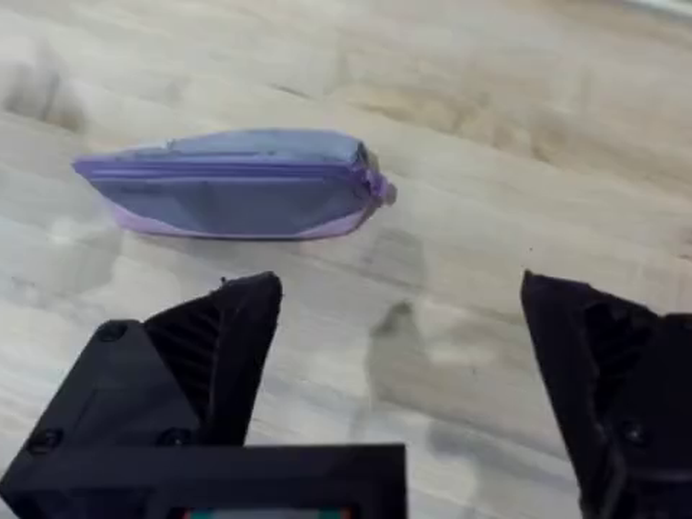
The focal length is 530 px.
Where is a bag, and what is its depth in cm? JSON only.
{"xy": [253, 185], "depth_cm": 37.7}
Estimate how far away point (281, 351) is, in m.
0.434
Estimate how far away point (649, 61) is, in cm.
44.9
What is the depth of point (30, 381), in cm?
44.5
